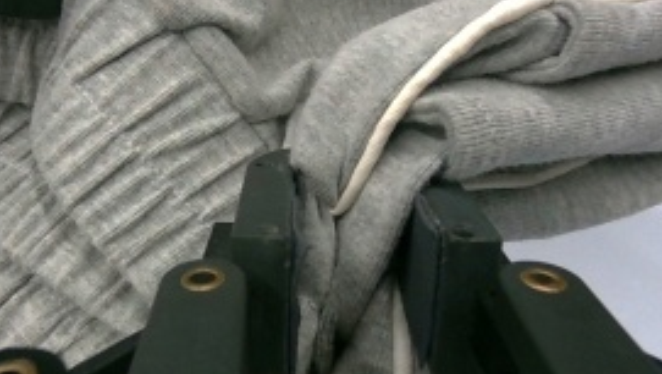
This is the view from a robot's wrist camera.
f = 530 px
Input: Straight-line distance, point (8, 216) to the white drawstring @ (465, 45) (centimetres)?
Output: about 9.7 cm
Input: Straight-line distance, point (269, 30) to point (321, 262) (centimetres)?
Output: about 5.1 cm
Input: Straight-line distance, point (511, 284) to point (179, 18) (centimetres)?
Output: about 7.4 cm
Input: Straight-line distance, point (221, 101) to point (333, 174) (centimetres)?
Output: about 3.3 cm
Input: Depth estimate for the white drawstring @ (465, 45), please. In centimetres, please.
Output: about 7.9 cm
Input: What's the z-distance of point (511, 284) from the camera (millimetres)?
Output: about 68 mm
